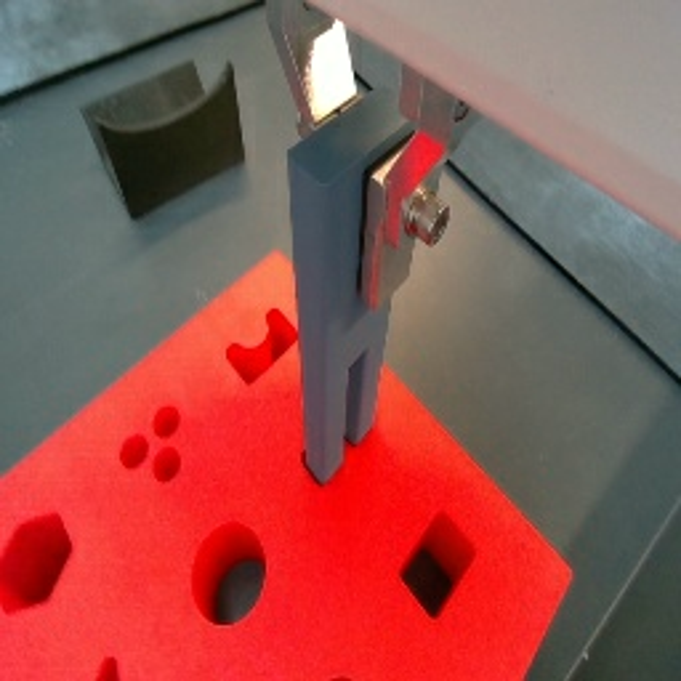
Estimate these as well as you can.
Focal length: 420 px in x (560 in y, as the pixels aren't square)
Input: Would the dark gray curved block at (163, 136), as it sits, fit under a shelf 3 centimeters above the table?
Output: no
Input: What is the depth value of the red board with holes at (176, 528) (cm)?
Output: about 20.8 centimeters
